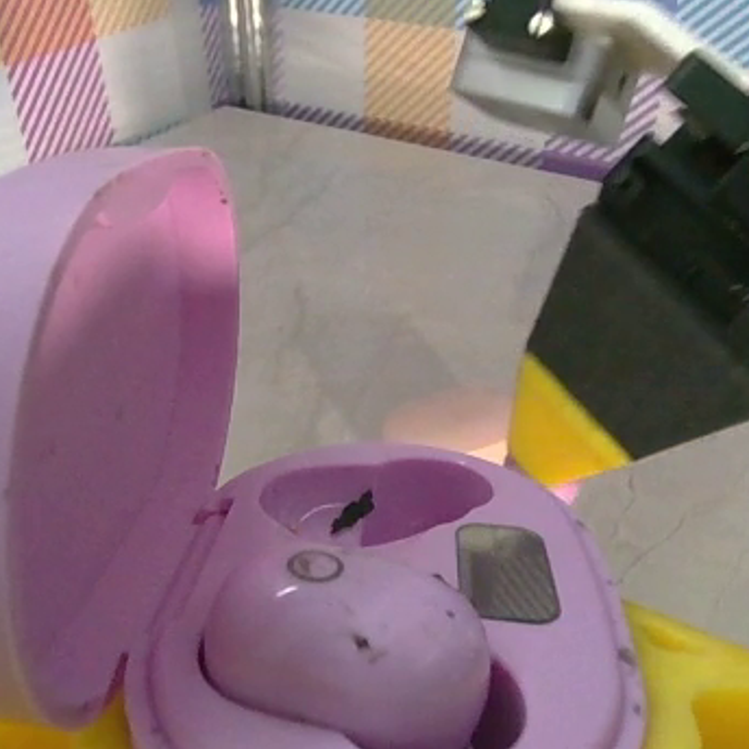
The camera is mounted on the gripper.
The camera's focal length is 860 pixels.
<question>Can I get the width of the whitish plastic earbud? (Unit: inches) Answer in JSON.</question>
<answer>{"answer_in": 0.5}</answer>
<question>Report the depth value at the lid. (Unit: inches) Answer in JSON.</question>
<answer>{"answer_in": 2.7}</answer>
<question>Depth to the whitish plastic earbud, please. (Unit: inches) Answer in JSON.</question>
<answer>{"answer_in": 2.2}</answer>
